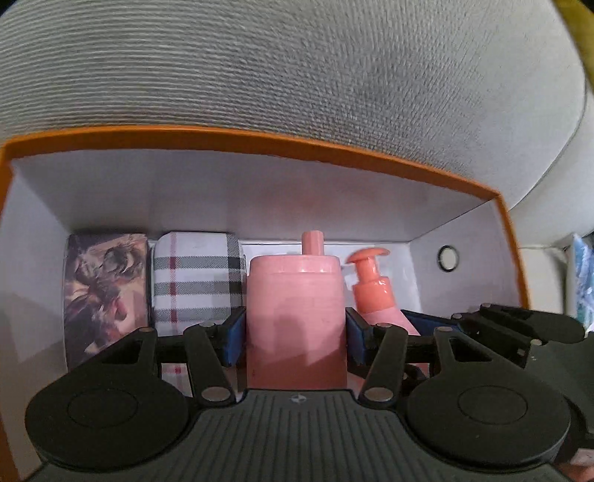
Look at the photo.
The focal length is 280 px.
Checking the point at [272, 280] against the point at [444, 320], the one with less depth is the point at [272, 280].
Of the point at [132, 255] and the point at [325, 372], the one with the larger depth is the point at [132, 255].
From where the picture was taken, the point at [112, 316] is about 12.4 cm away.
